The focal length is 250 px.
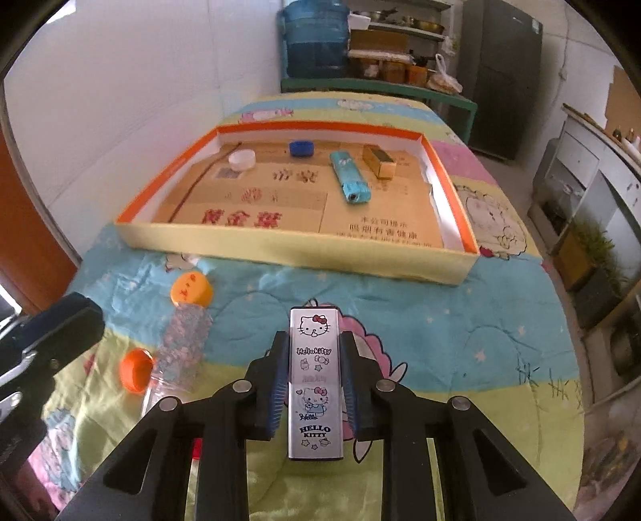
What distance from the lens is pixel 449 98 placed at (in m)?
0.69

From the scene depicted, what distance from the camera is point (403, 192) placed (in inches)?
8.91

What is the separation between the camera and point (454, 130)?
165.7 centimetres

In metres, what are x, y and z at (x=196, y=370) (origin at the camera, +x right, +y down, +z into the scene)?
(-0.069, 0.056, 0.124)

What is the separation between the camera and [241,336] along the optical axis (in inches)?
5.57

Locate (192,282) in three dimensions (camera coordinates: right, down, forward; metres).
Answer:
(-0.084, 0.006, 0.153)

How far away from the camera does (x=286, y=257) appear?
16.5 centimetres

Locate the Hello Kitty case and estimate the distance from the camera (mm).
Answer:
[316, 380], 106 mm

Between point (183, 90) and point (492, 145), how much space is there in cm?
216.9

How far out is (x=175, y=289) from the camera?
0.15 metres

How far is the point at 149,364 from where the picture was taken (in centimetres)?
12.4

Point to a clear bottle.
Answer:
(178, 352)

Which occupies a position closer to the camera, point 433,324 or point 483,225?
point 433,324

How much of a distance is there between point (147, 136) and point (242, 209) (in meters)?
0.24

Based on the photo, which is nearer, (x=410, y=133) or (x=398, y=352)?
(x=398, y=352)

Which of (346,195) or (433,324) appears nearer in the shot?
(433,324)

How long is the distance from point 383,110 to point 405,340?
50.8 centimetres

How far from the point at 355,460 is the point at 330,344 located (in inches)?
2.52

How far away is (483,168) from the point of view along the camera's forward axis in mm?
288
